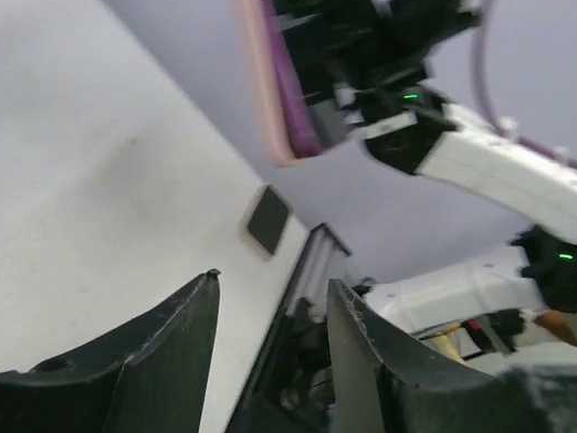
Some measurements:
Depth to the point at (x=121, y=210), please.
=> 53.0 cm.
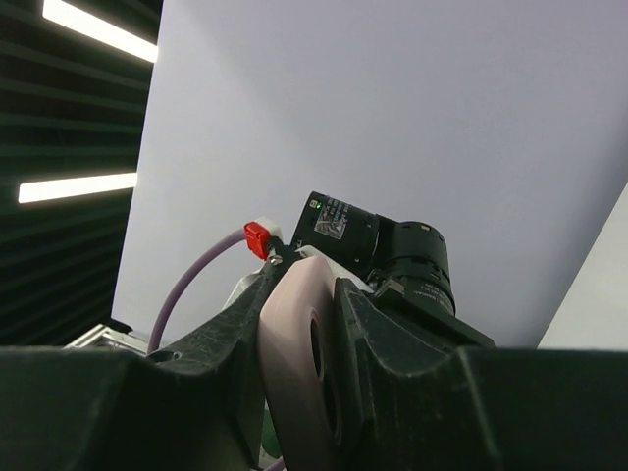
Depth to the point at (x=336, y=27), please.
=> 71.1 cm.
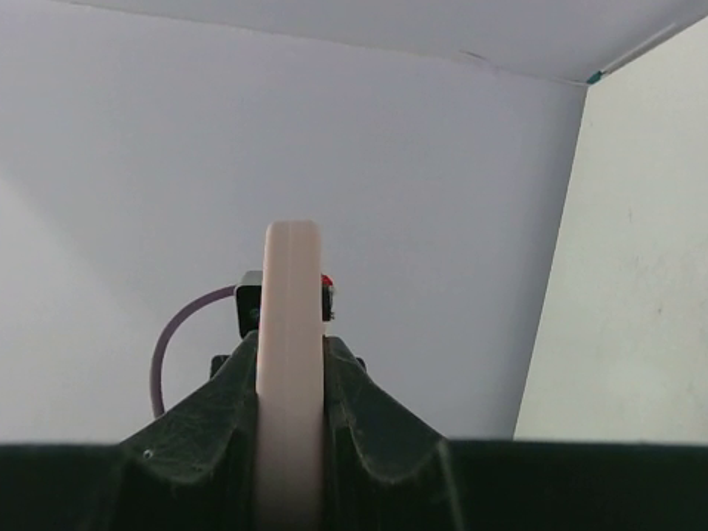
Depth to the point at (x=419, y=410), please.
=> 89.1 cm.
